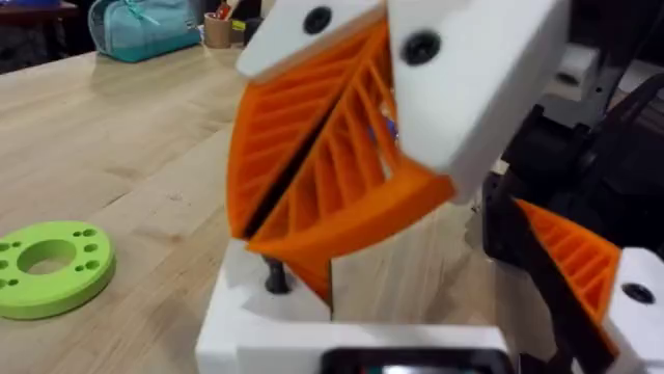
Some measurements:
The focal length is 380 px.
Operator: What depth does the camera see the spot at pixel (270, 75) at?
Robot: 15.3 cm
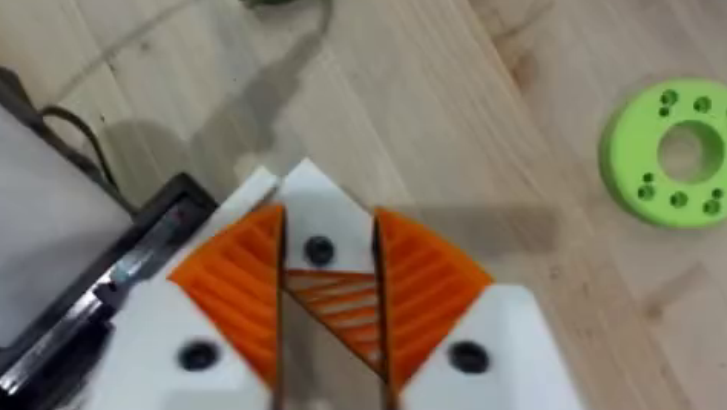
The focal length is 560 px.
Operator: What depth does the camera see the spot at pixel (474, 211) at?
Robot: 36.5 cm
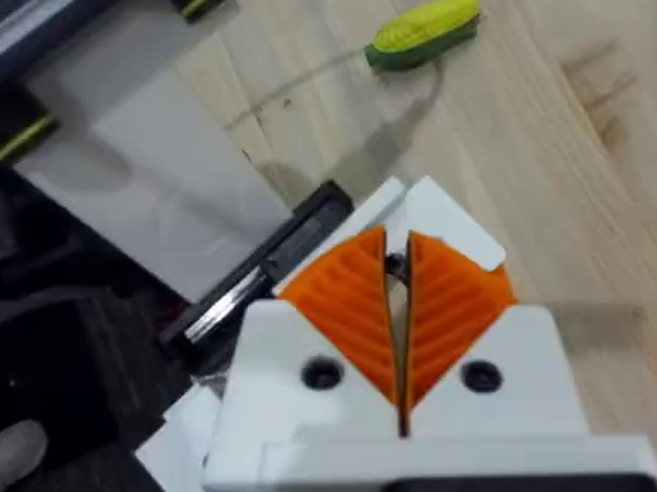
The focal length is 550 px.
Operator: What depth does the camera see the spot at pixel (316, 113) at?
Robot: 43.9 cm
